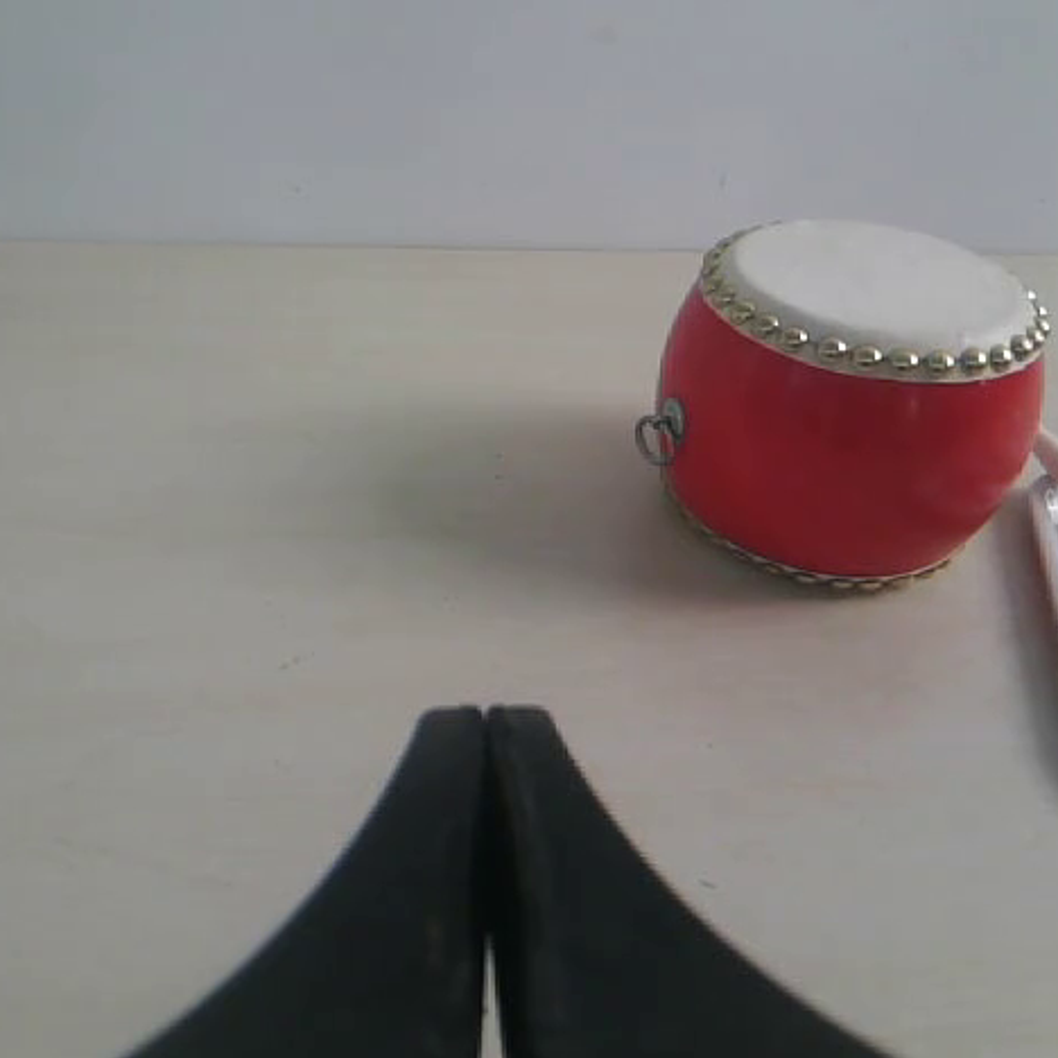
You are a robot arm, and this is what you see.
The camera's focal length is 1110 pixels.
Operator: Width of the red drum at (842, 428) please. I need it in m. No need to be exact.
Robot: About 0.13 m.
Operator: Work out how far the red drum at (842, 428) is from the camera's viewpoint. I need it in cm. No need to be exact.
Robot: About 38 cm.
